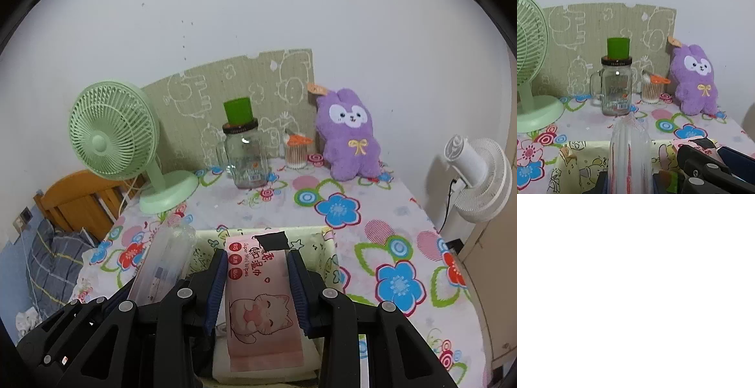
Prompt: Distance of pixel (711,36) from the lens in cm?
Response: The picture puts pixel (711,36) at a depth of 53.6 centimeters.

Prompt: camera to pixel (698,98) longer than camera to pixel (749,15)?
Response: no

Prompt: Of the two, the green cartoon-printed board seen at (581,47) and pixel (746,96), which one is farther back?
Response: Between pixel (746,96) and the green cartoon-printed board seen at (581,47), the one that lies farther from the camera is pixel (746,96).

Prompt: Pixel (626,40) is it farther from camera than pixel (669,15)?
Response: no

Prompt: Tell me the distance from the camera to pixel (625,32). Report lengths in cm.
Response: Along the camera's viewing axis, pixel (625,32) is 49.0 centimeters out.

